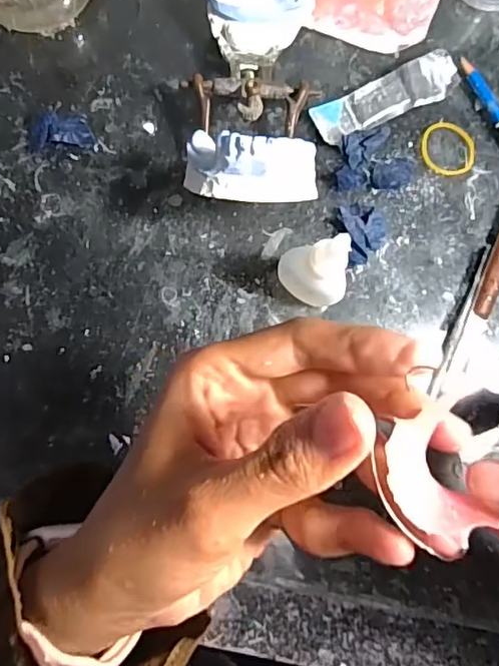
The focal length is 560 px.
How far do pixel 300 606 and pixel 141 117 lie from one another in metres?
0.273

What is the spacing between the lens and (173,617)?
204mm

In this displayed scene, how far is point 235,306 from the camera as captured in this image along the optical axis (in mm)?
308

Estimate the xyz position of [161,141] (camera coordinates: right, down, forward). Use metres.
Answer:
(-0.052, -0.113, 0.314)

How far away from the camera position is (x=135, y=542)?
0.560ft

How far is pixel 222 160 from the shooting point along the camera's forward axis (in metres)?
0.234

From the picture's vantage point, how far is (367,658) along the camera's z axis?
300 mm

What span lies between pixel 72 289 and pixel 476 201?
0.769ft

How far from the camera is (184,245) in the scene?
310 millimetres

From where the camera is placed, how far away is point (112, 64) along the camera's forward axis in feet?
1.042

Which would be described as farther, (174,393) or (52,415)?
(52,415)

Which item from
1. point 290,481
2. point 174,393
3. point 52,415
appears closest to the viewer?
point 290,481

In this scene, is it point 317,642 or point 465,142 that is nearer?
point 317,642

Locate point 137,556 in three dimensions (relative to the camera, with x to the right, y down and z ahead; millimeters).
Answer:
(-33, 63, 170)

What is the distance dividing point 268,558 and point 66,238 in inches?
7.72

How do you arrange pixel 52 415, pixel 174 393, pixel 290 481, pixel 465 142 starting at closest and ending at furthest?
pixel 290 481 → pixel 174 393 → pixel 52 415 → pixel 465 142

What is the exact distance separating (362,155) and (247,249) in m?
0.087

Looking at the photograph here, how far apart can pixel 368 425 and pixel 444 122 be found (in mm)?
250

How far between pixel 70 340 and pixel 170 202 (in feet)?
0.311

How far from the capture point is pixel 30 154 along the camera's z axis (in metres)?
0.307

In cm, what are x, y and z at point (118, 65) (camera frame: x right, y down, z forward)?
(-8.0, -16.5, 31.8)

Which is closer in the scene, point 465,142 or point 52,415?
point 52,415

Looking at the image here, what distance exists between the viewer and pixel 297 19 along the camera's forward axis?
30.4 centimetres
